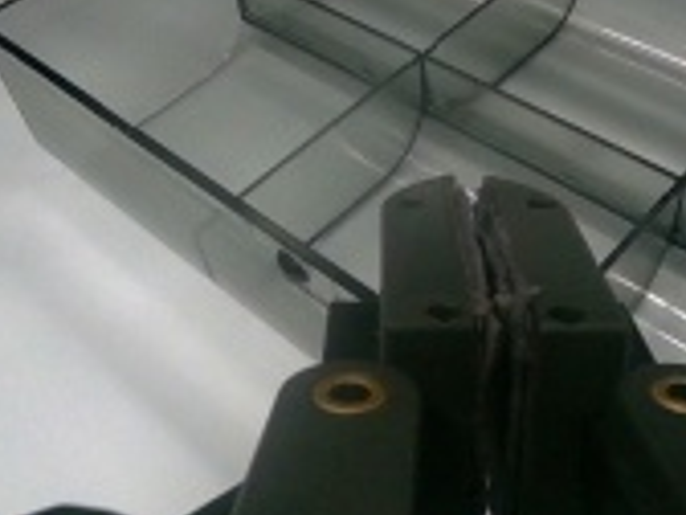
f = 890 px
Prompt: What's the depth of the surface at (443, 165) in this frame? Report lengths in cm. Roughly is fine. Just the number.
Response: 19

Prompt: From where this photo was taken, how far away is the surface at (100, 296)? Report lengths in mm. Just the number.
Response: 184

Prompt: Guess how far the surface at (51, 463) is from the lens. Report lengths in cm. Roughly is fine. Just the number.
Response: 16

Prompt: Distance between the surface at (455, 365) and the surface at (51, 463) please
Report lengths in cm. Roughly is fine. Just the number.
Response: 11

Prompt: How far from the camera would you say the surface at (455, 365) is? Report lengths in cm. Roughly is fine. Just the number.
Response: 8

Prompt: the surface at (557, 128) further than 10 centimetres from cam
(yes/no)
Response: Yes.

